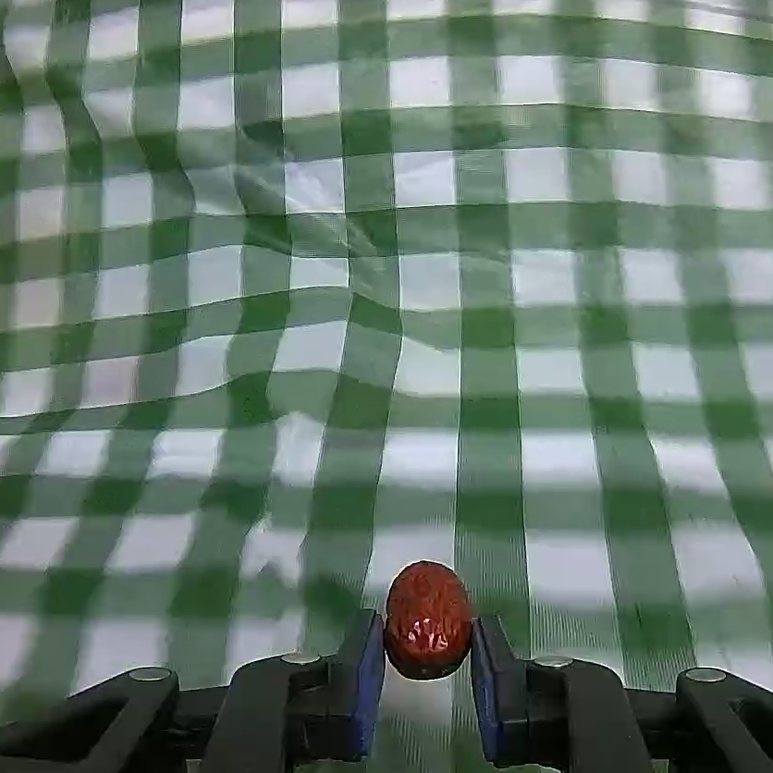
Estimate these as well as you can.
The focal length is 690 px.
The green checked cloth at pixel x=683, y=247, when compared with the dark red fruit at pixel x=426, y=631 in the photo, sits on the right.
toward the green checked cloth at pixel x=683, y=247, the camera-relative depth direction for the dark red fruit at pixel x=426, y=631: farther
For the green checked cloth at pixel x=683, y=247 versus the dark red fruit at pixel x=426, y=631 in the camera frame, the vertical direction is up.
